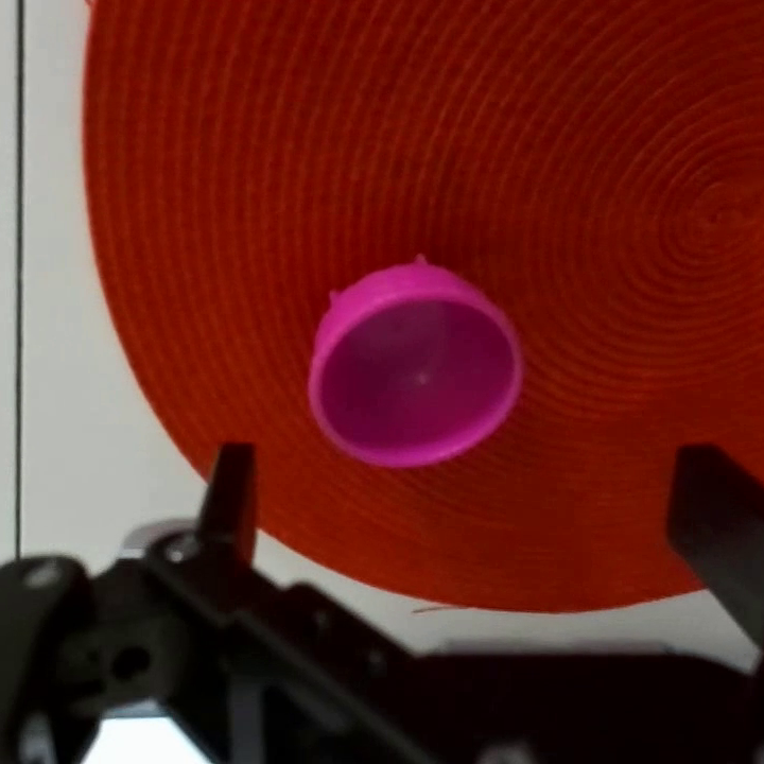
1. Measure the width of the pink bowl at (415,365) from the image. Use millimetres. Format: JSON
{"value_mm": 59}
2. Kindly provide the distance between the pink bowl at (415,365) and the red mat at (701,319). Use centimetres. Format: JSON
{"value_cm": 9.8}
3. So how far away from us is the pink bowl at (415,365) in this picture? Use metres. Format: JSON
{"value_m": 0.235}
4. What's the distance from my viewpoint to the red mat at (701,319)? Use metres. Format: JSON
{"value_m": 0.253}
